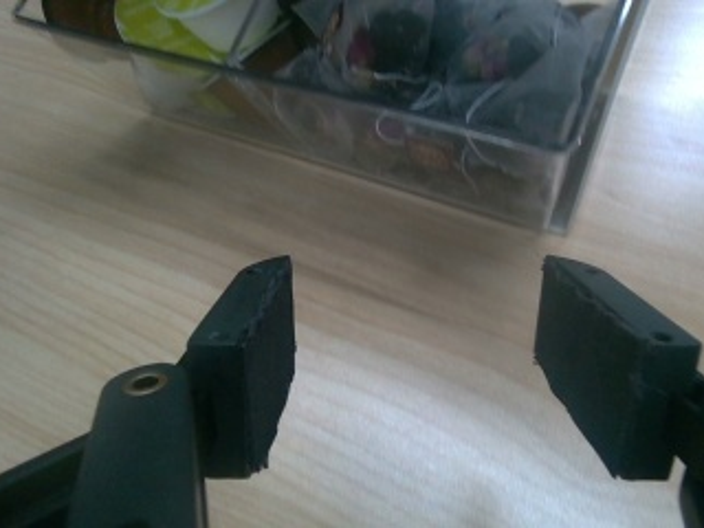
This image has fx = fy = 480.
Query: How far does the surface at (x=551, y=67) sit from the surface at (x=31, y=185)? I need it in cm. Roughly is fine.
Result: 27 centimeters
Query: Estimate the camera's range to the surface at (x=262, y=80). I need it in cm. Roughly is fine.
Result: 18 centimeters
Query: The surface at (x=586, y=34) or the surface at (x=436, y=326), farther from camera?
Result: The surface at (x=436, y=326)
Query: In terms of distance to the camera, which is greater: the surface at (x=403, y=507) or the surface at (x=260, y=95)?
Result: The surface at (x=260, y=95)
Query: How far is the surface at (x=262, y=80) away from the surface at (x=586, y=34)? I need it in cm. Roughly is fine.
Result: 11 centimeters
